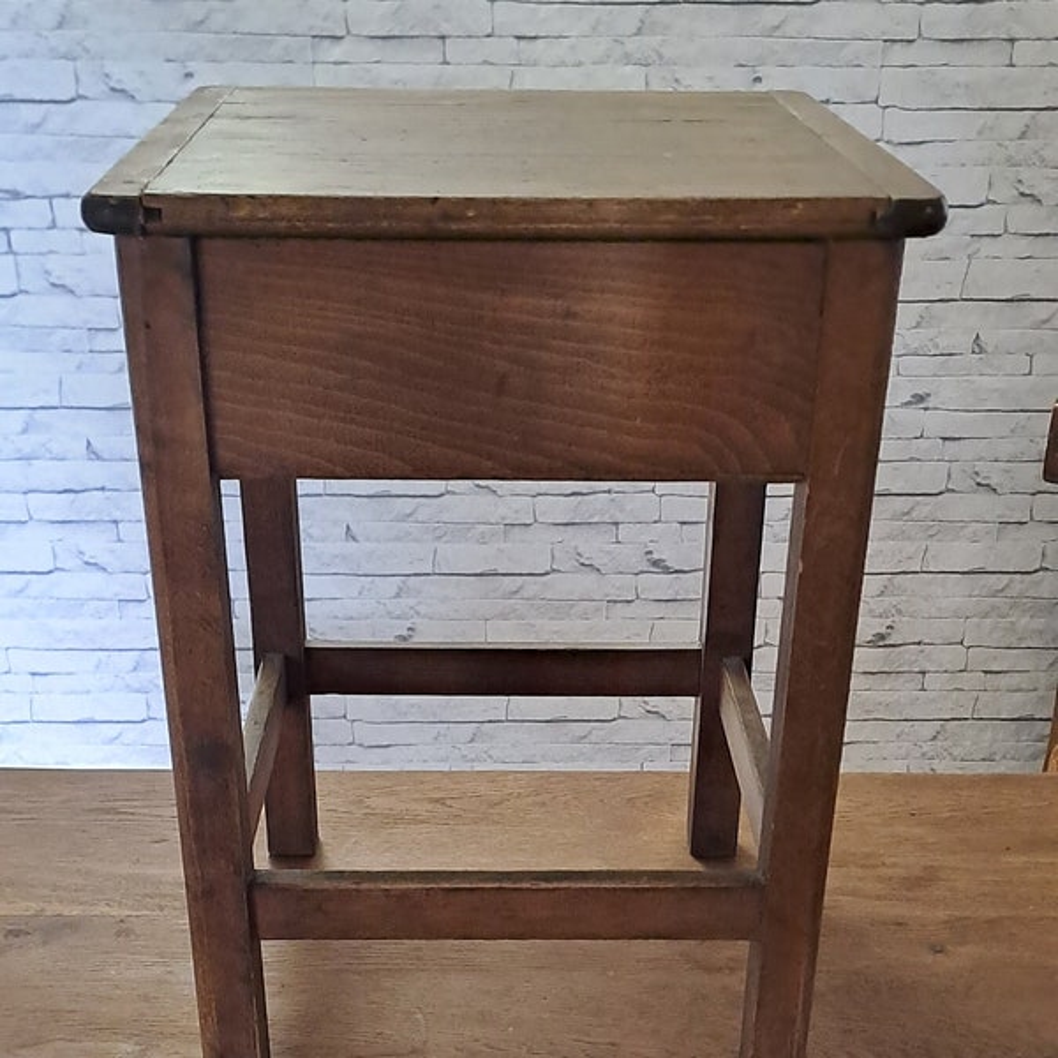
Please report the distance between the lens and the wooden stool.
It's roughly 92.0 cm from the lens.
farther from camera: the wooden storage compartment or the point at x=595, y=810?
Looks like the point at x=595, y=810.
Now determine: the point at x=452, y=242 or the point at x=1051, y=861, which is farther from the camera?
That would be the point at x=1051, y=861.
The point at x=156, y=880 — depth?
About 128.7 cm.
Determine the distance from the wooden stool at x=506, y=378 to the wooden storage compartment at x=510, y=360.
roughly 0.8 cm
